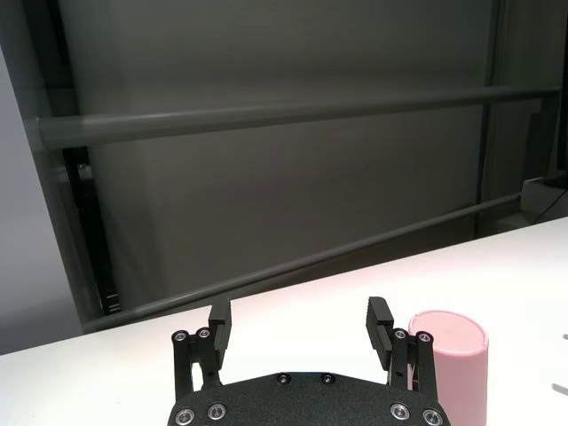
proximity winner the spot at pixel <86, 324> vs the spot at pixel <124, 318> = the spot at pixel <86, 324>
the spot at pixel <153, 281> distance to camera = 34.2 in
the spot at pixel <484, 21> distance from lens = 46.4 in
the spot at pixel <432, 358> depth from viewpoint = 5.1 in
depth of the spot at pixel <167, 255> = 34.1 in
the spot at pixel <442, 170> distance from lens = 49.5 in
